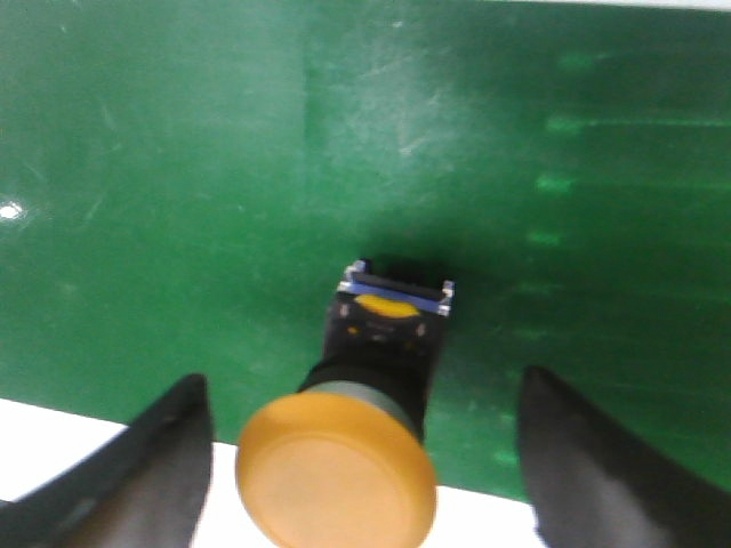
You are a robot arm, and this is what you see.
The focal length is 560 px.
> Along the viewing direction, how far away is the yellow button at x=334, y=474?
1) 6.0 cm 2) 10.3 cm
2) 10.3 cm
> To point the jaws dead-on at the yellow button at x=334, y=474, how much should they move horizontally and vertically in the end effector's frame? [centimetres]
0.8 cm to the left; 0.2 cm down
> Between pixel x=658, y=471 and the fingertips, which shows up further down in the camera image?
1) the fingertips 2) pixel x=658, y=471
2) pixel x=658, y=471
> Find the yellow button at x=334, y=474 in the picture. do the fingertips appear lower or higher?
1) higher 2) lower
1) higher
